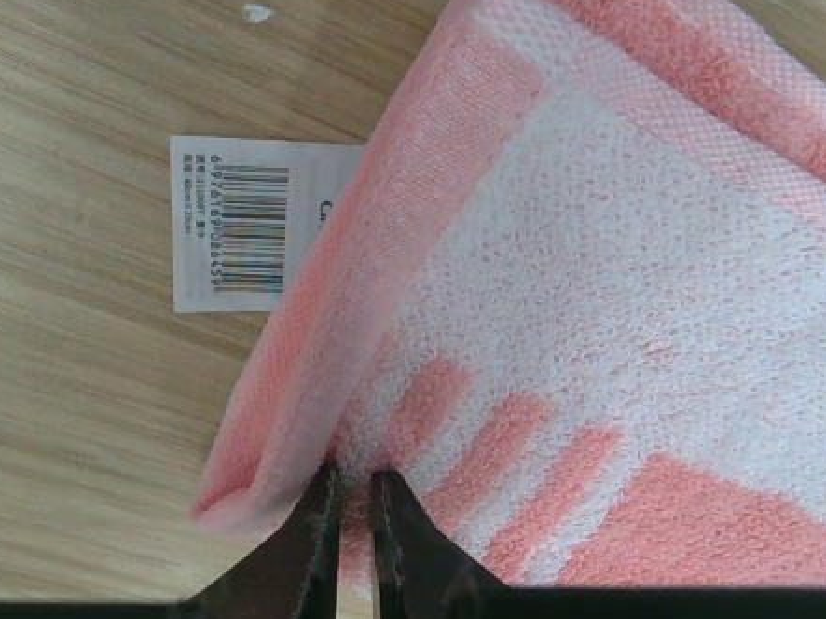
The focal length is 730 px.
- Going 1 cm along the direction the fingers point: short of the barcode label at (248, 194) still? (yes/no)
- Yes.
- how much left or right till im lined up with the barcode label at (248, 194)
A rough figure will do.
- Left: 2 cm.
- What's the z-distance of the towel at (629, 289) from the camera? A rough figure will do.
- Roughly 13 cm.
- Align with the towel: left or right?
- Right.
